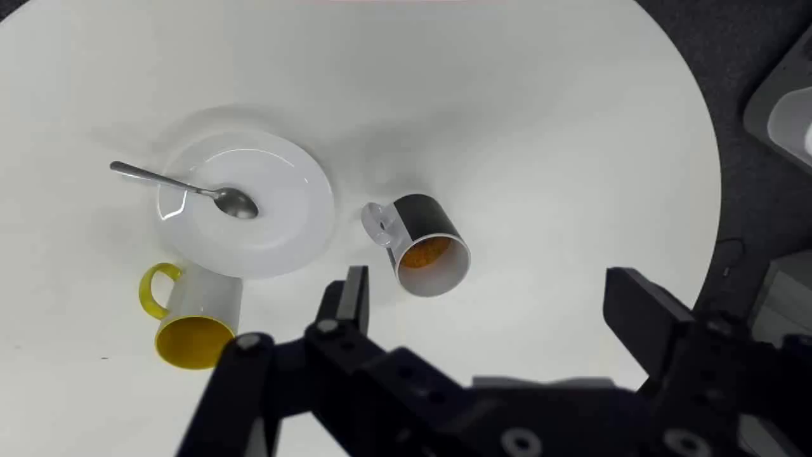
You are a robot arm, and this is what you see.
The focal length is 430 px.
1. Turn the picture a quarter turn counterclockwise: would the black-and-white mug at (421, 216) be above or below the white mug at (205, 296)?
above
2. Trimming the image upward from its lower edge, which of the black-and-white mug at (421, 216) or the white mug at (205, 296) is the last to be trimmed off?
the black-and-white mug
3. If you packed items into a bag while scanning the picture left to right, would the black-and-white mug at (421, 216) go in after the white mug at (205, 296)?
yes
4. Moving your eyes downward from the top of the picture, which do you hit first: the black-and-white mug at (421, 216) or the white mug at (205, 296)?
the black-and-white mug
